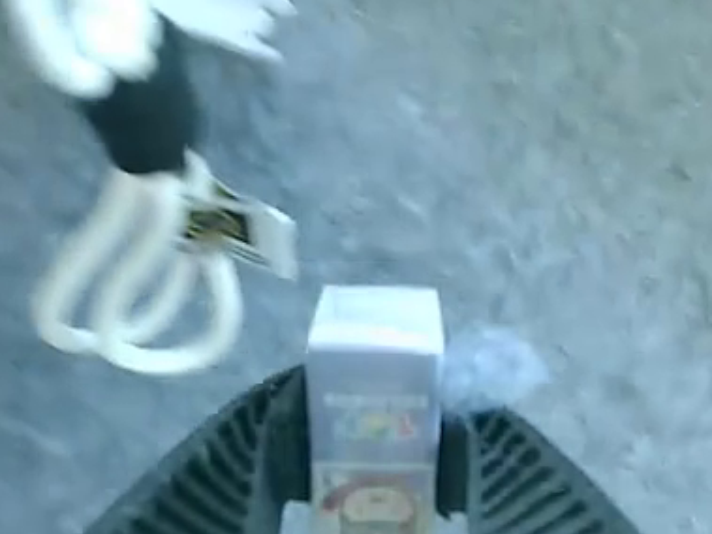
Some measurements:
the depth at the spot at pixel (634, 40)? -> 0.296 m
Are the camera and the spot at pixel (485, 247) separated by more than 0.53 m? (Y/N) -> N
From where this photo was taken, how far away is the spot at pixel (611, 519)? -> 0.092 m
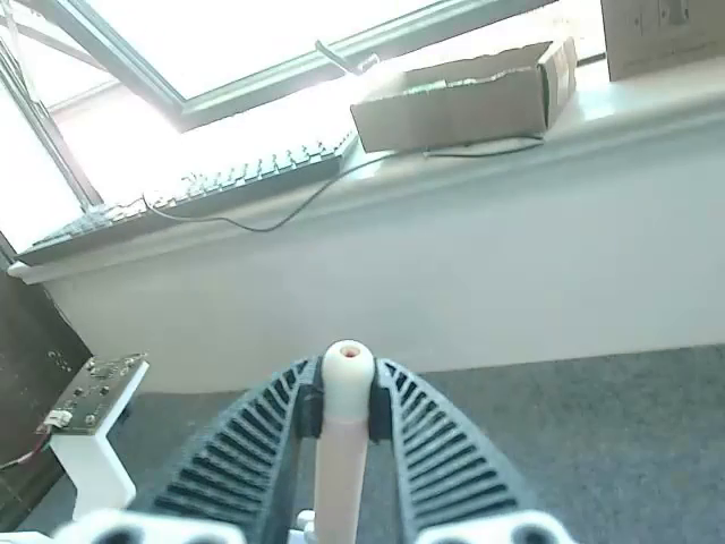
the depth at the pen at (342, 421)? -> 0.125 m
Are the camera and the spot at pixel (215, 75) separated by more than 0.4 m? (Y/N) -> Y
From where this photo was taken, how far away is the spot at pixel (406, 286)? -> 0.576 m
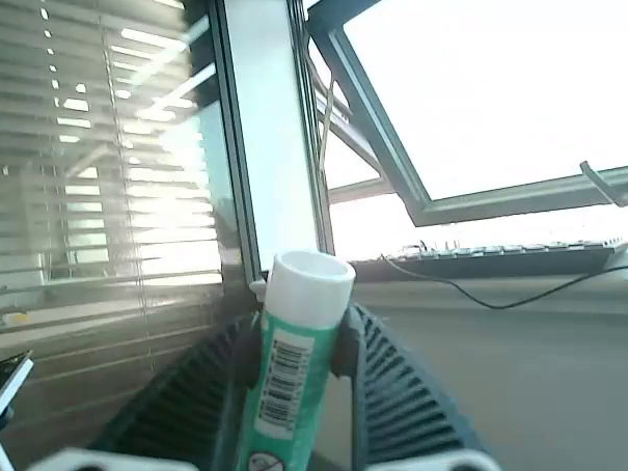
the depth at the white plastic cap at (309, 292)? -> 0.116 m
Are the camera and the spot at pixel (334, 131) separated by more than 0.5 m? (Y/N) -> Y
From where this photo was taken, how far away is the spot at pixel (103, 260)? -> 0.627 m
